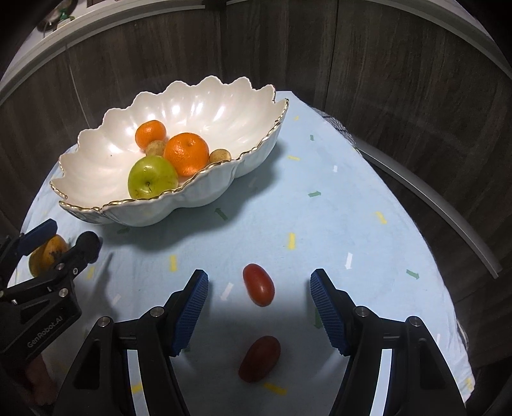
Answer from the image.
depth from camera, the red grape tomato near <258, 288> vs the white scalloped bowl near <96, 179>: closer
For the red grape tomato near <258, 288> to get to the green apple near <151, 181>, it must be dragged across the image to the left.
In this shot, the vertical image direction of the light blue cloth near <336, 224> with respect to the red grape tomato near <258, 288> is up.
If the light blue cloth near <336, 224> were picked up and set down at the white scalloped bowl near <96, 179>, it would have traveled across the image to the left.
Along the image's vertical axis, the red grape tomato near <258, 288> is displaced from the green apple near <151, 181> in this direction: down.
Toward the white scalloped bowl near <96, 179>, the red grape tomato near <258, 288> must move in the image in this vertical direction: up.
